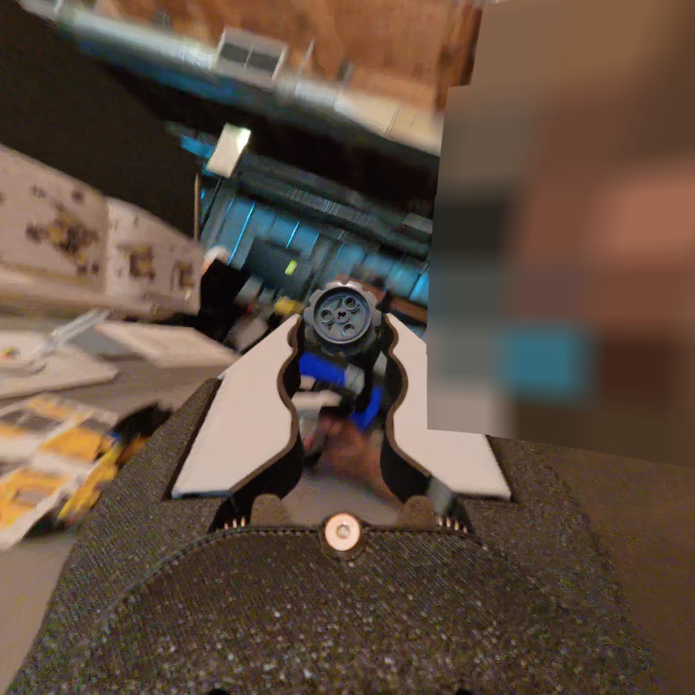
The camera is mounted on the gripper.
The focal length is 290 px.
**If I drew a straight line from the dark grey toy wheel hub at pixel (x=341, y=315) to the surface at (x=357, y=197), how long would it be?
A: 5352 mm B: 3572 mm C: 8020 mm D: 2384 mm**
A

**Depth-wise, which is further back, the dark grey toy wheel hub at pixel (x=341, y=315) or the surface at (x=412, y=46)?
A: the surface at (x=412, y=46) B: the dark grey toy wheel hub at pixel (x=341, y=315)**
A

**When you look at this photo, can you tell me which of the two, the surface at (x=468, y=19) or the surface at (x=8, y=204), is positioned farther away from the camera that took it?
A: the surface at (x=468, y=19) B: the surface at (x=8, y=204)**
A

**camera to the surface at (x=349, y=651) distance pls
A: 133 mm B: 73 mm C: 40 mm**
C

